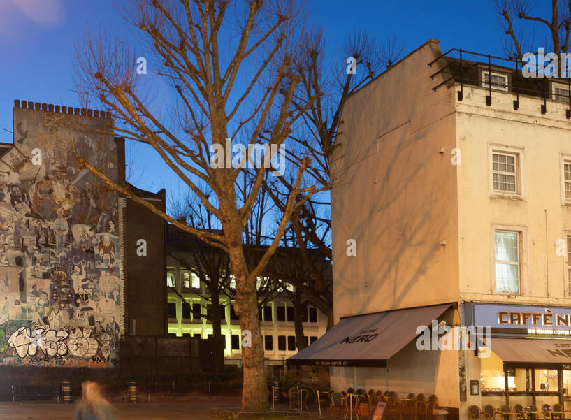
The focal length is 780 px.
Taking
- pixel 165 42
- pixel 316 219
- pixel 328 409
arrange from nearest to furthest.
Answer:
1. pixel 165 42
2. pixel 328 409
3. pixel 316 219

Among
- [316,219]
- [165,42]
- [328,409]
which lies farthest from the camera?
[316,219]

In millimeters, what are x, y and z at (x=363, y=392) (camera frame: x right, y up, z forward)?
(2927, -6848, 29754)

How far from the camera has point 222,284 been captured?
53126 millimetres

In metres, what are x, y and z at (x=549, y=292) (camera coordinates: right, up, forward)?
(8.87, -2.77, 26.87)

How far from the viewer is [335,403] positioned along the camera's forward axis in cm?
2883

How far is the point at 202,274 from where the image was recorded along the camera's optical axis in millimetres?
58594

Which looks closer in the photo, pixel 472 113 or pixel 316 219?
pixel 472 113

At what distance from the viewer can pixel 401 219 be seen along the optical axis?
29.1m

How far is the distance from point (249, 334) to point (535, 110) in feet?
41.5

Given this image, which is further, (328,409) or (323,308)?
(323,308)

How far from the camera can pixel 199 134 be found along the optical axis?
985 inches

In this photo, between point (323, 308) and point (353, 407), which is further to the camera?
point (323, 308)

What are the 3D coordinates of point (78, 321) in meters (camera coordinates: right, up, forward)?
(-11.53, -6.23, 43.26)

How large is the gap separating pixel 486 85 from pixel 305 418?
509 inches

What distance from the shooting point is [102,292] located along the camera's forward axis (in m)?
44.2

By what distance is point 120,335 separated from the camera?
44.3 m

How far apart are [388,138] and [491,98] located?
4802 mm

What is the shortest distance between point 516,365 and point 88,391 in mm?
16973

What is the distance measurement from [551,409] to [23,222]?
28.5 meters

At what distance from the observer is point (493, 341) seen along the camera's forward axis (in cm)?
2493

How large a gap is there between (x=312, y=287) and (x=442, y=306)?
13784 mm

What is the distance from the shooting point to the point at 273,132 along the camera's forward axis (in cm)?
2575
